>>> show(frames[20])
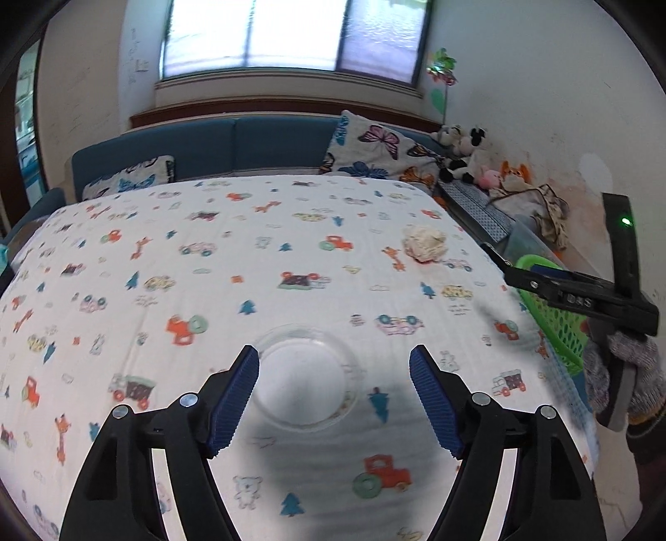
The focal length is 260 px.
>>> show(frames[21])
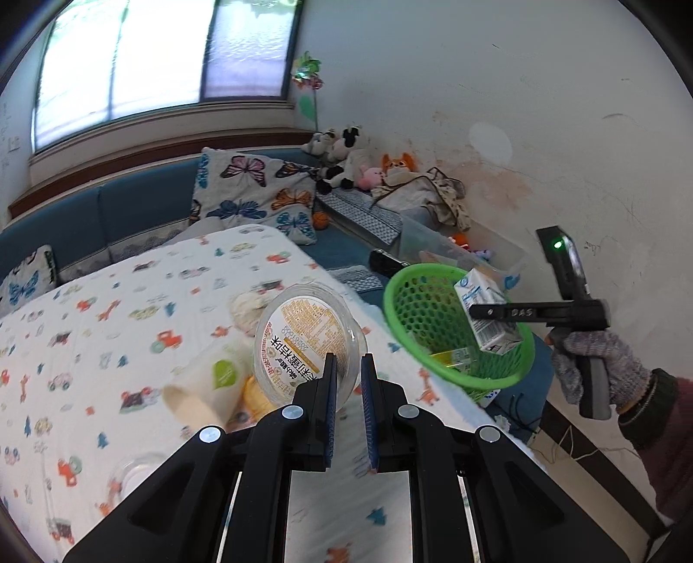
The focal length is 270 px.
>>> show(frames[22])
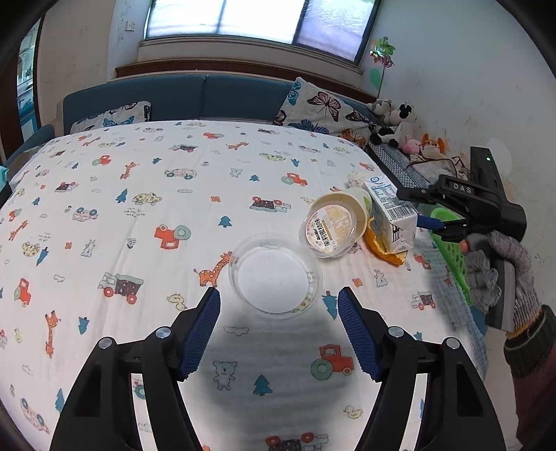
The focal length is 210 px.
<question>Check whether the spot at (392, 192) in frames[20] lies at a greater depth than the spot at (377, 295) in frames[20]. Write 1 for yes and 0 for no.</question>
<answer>1</answer>
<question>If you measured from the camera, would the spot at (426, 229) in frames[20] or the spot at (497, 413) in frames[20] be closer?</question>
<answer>The spot at (497, 413) in frames[20].</answer>
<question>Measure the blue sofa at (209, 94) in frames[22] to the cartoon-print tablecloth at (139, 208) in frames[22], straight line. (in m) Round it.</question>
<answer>About 1.07 m.</answer>
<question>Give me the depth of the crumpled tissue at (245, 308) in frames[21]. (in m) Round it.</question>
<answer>About 0.29 m.</answer>
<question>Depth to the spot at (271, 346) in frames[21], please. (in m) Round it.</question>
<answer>About 0.14 m.</answer>
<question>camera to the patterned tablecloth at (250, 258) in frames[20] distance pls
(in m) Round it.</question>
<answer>About 0.30 m.</answer>
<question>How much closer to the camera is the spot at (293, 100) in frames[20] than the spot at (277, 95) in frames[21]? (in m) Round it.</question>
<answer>0.43 m.</answer>
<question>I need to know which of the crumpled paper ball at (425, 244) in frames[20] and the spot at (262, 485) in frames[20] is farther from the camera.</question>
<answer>The crumpled paper ball at (425, 244) in frames[20].</answer>
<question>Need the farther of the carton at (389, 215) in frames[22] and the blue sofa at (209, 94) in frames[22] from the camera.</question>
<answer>The blue sofa.</answer>
